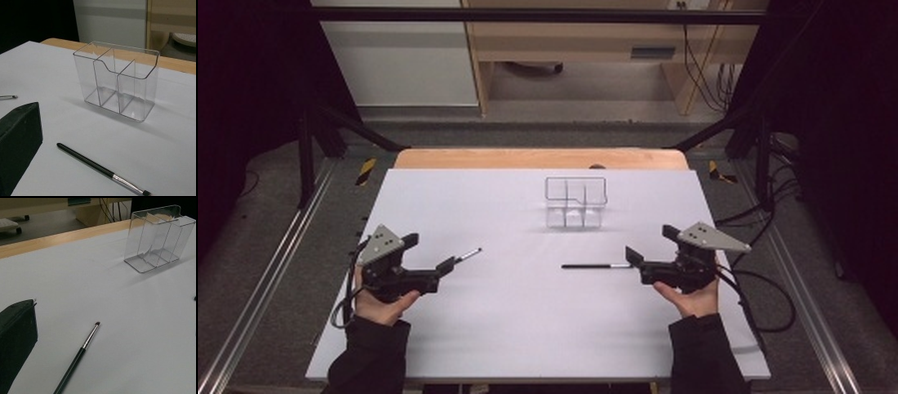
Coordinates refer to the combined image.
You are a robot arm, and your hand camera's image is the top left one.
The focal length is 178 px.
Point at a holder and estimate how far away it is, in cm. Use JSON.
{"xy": [117, 81], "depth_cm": 26.6}
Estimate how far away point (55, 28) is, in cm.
162.0
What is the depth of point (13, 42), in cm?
139.0
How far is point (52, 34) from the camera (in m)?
1.646
